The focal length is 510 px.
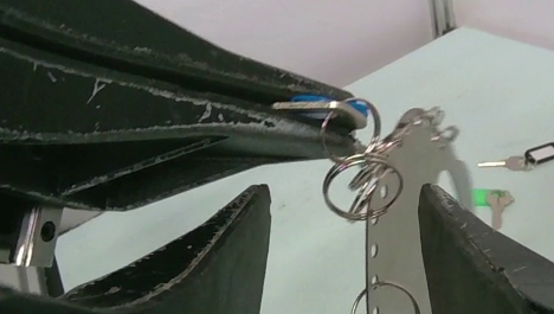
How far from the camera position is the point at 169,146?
140 mm

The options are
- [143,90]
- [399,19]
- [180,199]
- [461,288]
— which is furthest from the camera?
[399,19]

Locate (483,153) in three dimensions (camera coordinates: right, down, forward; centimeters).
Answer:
(23.6, -0.4, 55.7)

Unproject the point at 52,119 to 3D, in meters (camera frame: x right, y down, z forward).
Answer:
(-0.043, -0.007, 0.104)

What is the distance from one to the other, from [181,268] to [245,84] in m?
0.05

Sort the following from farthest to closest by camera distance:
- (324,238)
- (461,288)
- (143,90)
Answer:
(324,238), (143,90), (461,288)

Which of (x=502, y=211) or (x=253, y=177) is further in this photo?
(x=253, y=177)

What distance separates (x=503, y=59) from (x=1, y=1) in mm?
733

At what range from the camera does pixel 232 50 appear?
0.75 m

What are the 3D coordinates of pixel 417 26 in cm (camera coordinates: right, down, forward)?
(25.1, -23.2, 87.7)

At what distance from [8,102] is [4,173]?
0.04 m

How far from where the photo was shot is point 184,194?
664 mm

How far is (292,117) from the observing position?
0.421 ft

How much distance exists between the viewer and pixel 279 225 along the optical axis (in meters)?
0.56

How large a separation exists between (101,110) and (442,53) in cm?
75.0

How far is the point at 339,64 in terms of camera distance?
0.84 meters

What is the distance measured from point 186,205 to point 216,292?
0.57 metres

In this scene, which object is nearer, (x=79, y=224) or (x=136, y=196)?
(x=136, y=196)

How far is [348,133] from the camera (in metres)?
0.14

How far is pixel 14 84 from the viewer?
10.1 cm

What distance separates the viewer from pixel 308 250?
519 millimetres

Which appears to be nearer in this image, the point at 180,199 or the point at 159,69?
the point at 159,69

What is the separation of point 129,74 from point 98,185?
49mm
